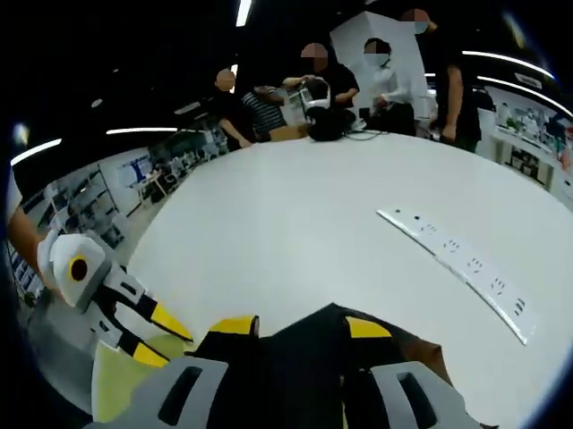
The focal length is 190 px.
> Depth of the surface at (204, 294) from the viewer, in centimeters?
It's about 21.8 cm away.
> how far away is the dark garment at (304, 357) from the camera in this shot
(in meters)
It's 0.126 m away.
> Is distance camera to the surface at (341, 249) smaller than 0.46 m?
Yes.
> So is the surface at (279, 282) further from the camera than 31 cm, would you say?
No.
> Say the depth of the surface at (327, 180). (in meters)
Estimated at 0.427 m.
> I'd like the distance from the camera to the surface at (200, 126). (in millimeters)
4611 mm or so.
